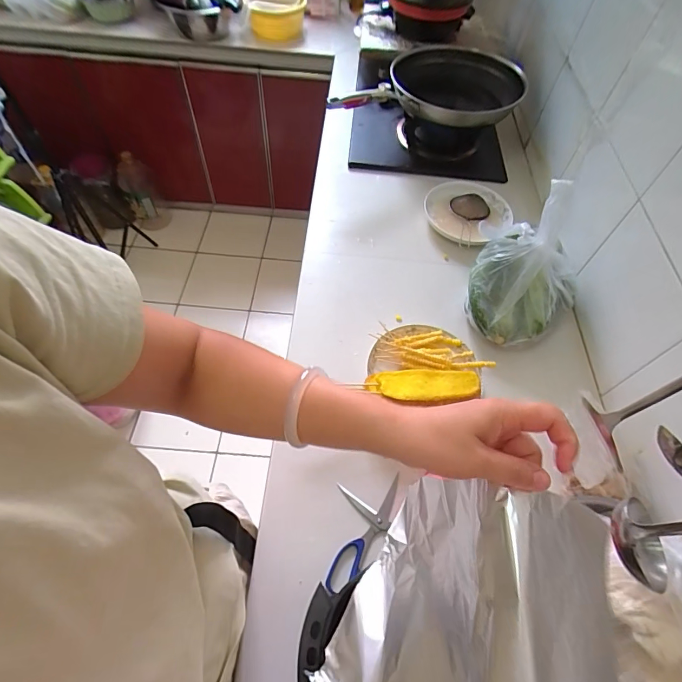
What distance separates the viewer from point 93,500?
226 mm

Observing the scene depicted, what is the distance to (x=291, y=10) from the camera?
1.594m

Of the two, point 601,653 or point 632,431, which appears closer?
point 601,653

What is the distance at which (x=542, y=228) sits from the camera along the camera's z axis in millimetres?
630

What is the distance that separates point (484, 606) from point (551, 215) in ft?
1.828

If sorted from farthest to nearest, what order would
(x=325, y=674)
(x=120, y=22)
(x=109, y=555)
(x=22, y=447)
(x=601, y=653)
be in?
(x=120, y=22) > (x=325, y=674) > (x=601, y=653) > (x=109, y=555) > (x=22, y=447)

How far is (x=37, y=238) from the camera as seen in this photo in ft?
0.739

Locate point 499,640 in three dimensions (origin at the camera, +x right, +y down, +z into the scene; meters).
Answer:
(0.102, 0.193, 0.257)

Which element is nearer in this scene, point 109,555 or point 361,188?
point 109,555

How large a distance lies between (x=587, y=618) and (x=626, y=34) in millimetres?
954

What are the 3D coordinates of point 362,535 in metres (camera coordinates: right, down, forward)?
(0.031, 0.271, 0.556)

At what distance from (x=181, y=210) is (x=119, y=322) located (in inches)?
78.94

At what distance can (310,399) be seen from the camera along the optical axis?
1.053ft

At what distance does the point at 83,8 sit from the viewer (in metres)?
1.520

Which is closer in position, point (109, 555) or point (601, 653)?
point (109, 555)

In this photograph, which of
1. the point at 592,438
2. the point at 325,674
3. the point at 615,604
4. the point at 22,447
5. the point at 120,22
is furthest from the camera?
the point at 120,22

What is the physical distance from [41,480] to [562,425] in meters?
0.311

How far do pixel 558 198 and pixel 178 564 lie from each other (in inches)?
25.92

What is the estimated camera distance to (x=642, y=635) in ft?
1.364

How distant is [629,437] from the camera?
0.616 meters

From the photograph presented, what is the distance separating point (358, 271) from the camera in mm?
878

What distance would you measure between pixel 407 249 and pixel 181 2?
1.313 m

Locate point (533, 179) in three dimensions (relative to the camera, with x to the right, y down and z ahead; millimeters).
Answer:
(527, -443, 1093)
